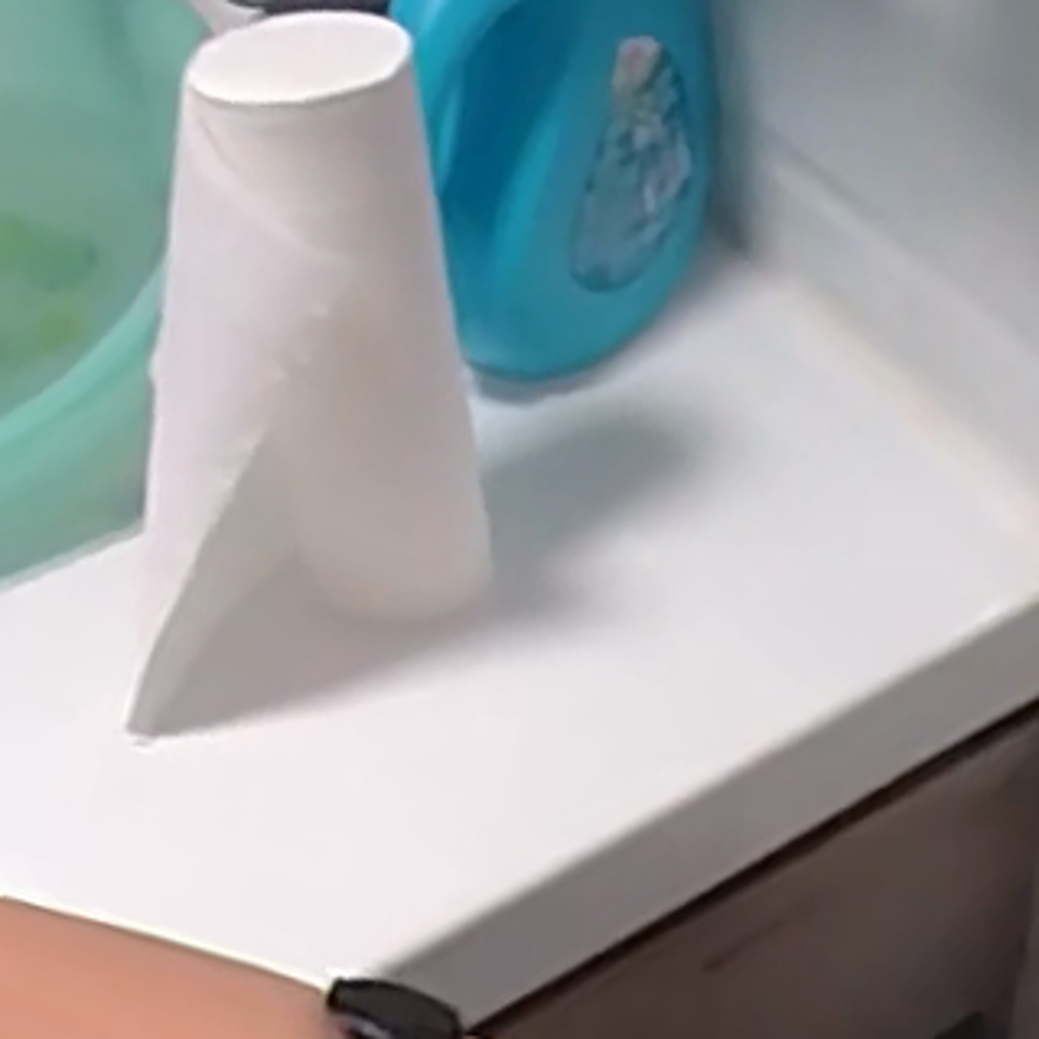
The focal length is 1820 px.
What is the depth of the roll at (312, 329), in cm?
51.9
